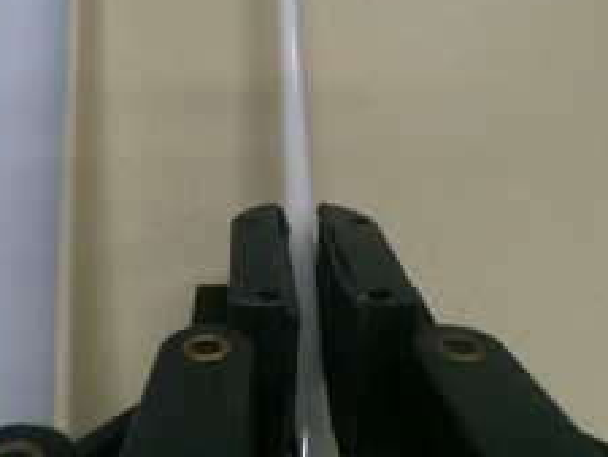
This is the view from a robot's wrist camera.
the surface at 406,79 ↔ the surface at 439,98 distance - 0.4 inches.
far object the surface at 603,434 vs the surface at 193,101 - The surface at 193,101.
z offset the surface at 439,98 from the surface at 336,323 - 2.8 inches.
